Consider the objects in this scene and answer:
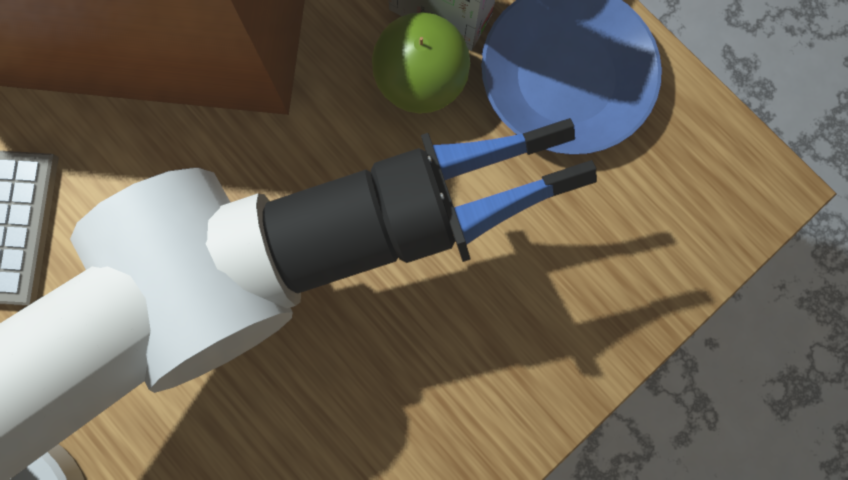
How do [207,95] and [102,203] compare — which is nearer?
[102,203]

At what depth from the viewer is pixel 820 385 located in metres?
1.468

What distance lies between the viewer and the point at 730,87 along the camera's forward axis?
1.574m

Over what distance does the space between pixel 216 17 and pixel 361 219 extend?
0.160 m

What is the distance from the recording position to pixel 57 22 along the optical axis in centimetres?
50.9

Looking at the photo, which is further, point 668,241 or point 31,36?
point 668,241

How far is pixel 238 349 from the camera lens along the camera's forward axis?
1.743 feet

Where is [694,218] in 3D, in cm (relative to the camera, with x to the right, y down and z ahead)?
(23.4, -1.9, 64.1)

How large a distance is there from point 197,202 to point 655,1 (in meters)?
1.385

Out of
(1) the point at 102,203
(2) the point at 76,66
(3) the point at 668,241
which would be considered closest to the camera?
(1) the point at 102,203

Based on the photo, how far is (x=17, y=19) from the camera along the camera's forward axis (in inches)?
20.13

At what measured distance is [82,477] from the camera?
1.951 feet

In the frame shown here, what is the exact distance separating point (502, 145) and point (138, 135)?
335mm

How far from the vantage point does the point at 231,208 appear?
1.620 ft

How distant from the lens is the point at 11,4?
48.9 centimetres

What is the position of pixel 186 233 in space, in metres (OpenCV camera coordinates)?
(-0.152, -0.004, 0.475)

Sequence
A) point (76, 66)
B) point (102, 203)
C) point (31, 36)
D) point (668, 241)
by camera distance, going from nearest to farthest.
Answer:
point (102, 203) → point (31, 36) → point (76, 66) → point (668, 241)

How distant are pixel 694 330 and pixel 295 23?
1.415ft

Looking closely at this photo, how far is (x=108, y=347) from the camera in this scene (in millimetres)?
449

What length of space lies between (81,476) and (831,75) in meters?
1.607

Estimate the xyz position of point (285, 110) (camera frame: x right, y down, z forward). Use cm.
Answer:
(-12.0, -11.3, 64.3)

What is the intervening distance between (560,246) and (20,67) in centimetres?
47.2
